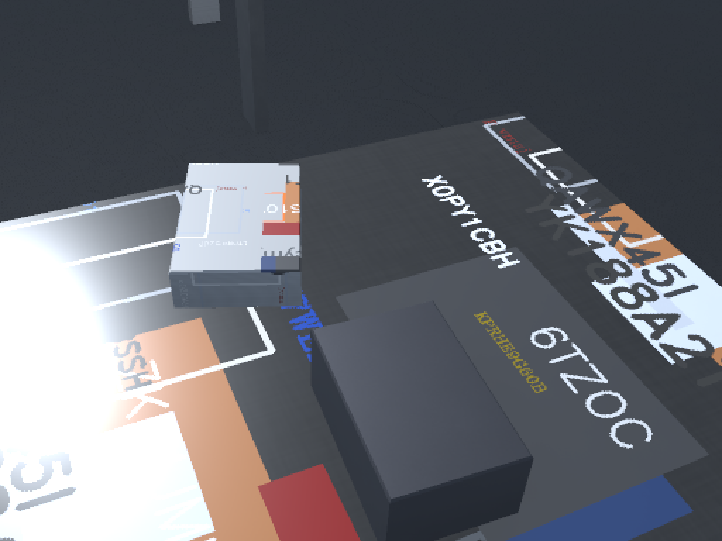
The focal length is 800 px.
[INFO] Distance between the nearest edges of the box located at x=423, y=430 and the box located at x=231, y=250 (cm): 4.6
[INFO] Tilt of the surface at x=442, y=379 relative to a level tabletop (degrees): 0
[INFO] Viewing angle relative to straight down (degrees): 49
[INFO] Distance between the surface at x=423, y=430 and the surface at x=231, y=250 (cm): 13.4
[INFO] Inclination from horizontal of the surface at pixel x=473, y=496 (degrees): 90
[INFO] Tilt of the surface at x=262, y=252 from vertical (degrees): 90
